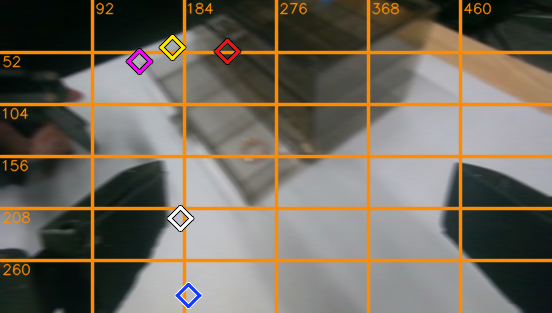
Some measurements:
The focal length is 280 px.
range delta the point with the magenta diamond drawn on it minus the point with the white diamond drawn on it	0.149m
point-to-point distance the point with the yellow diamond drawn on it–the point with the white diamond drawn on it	0.275m
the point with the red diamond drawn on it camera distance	0.288m
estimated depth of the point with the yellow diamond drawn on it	0.408m
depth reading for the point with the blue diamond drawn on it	0.207m
